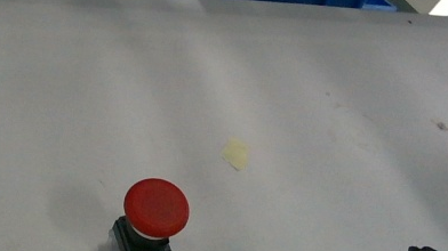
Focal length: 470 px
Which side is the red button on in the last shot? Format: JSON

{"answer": "left"}

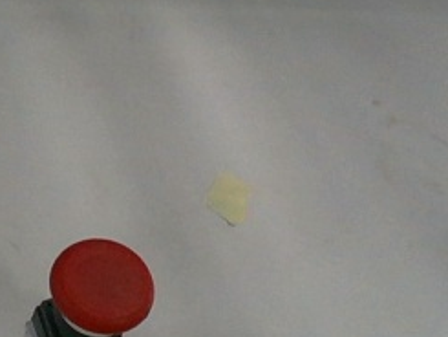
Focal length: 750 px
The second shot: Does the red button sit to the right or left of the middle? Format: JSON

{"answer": "left"}

